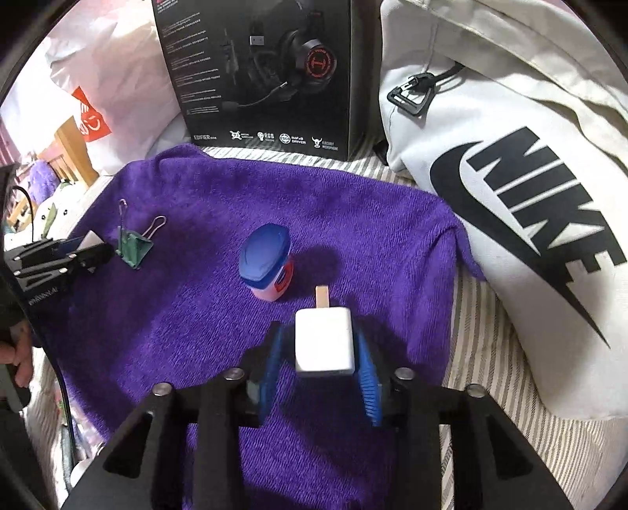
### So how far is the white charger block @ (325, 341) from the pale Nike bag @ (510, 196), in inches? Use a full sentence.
A string stretched from the white charger block @ (325, 341) to the pale Nike bag @ (510, 196) would measure 4.5 in.

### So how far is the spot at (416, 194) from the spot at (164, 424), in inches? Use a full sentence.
A string stretched from the spot at (416, 194) to the spot at (164, 424) would measure 6.3 in.

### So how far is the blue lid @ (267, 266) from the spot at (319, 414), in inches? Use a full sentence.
A string stretched from the blue lid @ (267, 266) to the spot at (319, 414) would measure 3.1 in.

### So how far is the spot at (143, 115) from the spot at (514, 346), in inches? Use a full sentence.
A string stretched from the spot at (143, 115) to the spot at (514, 346) would measure 16.5 in.

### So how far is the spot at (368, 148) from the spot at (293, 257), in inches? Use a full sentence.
A string stretched from the spot at (368, 148) to the spot at (293, 257) would measure 6.2 in.

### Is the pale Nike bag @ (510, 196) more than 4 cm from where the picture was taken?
yes

